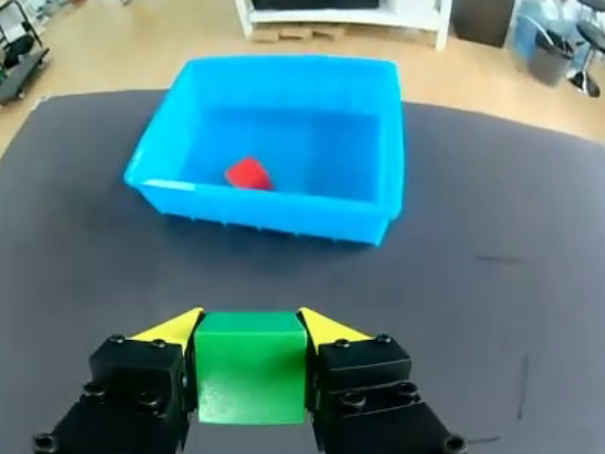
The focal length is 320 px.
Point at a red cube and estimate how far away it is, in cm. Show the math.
Location: (244, 172)
Edges: (226, 173), (267, 173)
Size in the image = 267 - 226 = 41 px
Actual size: about 3.7 cm
Distance = focal length * actual size / size in the image = 320 * 3.7 / 41 = 28.9 cm
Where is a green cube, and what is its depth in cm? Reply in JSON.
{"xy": [250, 366], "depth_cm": 8.8}
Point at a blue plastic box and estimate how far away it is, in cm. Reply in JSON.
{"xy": [247, 214], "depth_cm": 26.5}
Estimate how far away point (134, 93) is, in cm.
44.6
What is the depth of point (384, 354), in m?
0.08
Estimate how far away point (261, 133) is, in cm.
35.1
